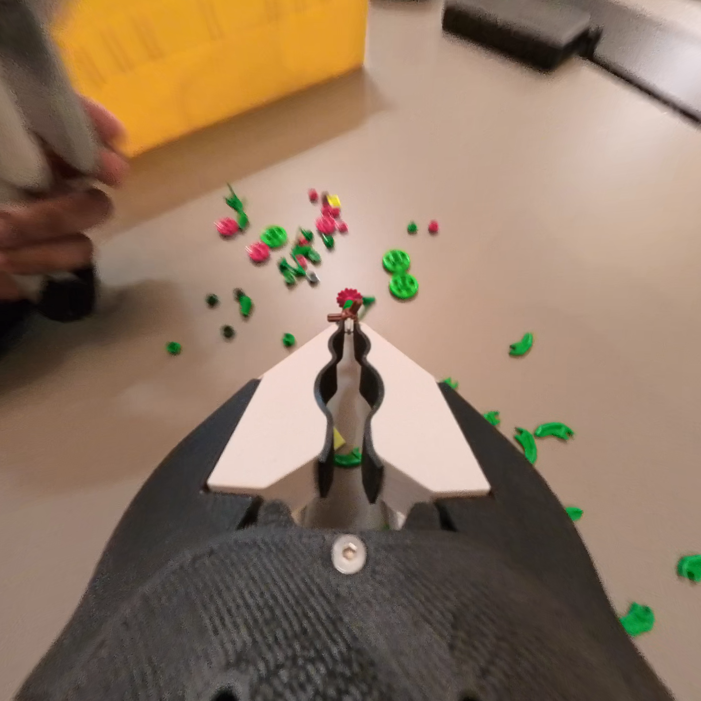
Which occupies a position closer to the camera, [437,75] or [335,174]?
[335,174]

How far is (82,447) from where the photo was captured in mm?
164

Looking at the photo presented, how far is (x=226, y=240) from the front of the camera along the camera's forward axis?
21.6cm

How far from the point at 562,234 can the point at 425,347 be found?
13.3 centimetres

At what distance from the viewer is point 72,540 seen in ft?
0.481

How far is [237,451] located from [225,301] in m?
0.149

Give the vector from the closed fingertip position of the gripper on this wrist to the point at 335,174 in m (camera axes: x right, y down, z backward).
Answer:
(-0.012, -0.128, -0.085)

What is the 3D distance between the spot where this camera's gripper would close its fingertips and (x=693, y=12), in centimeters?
51.4

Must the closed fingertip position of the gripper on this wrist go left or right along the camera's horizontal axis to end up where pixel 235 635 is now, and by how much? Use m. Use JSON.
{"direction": "left", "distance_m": 0.016}

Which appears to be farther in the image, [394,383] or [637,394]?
[637,394]

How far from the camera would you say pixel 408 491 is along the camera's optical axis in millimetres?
67

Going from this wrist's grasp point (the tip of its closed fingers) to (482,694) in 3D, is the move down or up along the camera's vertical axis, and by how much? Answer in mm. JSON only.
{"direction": "down", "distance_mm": 58}

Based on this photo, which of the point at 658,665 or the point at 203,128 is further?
the point at 203,128

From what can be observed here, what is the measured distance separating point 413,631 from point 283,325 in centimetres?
16.5

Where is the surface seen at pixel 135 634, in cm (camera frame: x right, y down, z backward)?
(-3.0, 4.0, -4.1)

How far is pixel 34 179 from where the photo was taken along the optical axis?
108 mm

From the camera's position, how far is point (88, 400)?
174 millimetres

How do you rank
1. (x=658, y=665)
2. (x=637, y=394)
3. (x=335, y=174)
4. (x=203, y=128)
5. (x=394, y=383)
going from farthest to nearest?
(x=203, y=128) > (x=335, y=174) > (x=637, y=394) > (x=658, y=665) > (x=394, y=383)

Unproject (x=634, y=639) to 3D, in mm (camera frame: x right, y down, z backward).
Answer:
(120, 121, -124)

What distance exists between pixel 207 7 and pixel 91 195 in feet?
0.573

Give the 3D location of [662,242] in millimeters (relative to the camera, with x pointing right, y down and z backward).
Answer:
(213, -73, -200)

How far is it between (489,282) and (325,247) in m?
0.115

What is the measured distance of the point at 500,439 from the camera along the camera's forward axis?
0.076 meters

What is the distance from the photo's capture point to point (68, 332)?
0.630 ft

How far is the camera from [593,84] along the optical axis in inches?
10.56

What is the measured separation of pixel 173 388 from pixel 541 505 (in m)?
0.185

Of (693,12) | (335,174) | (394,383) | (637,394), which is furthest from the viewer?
(693,12)
